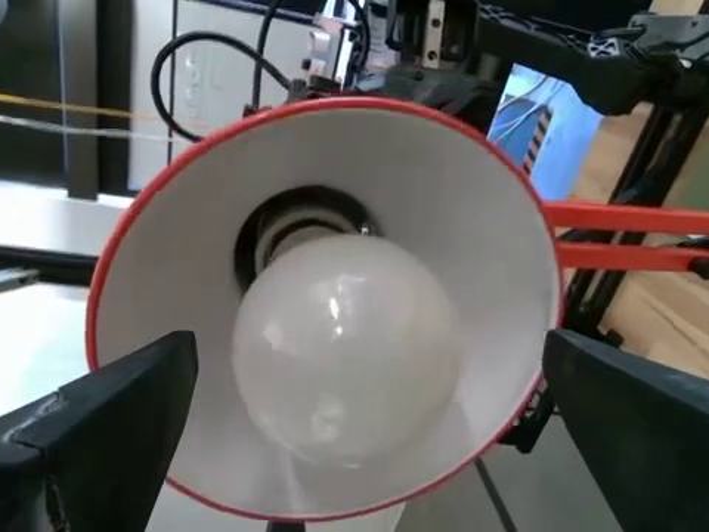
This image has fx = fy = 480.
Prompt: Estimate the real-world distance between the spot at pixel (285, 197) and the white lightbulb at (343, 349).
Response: Just about 0.060 metres.

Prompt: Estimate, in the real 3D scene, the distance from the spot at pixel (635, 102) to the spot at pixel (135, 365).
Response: Just about 0.676 metres.

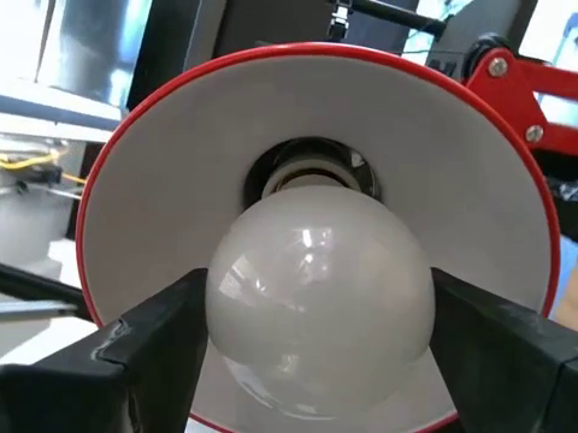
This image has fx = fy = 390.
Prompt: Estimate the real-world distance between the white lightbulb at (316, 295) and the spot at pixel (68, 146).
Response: Just about 3.222 metres.

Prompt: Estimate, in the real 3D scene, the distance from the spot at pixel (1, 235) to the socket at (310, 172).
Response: Just about 3.140 metres.

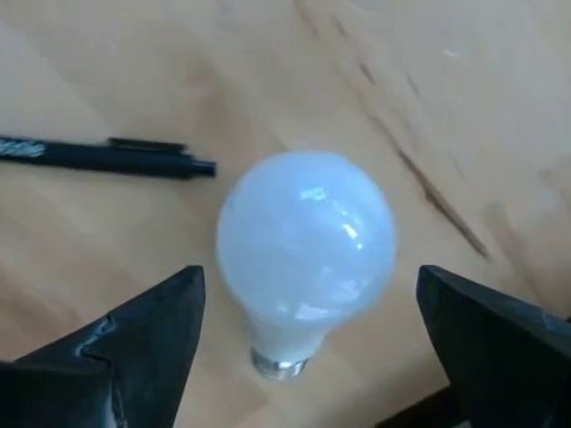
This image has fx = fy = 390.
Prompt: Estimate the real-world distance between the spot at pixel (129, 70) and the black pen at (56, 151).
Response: Just about 0.041 metres.

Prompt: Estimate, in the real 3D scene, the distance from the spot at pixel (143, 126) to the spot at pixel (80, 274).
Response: Just about 0.076 metres.

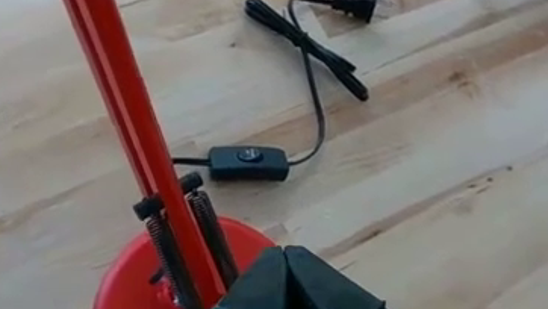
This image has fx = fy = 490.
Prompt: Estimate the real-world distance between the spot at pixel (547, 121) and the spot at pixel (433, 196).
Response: Just about 0.164 metres.

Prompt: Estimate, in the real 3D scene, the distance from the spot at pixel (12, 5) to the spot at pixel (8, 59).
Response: Just about 0.051 metres.

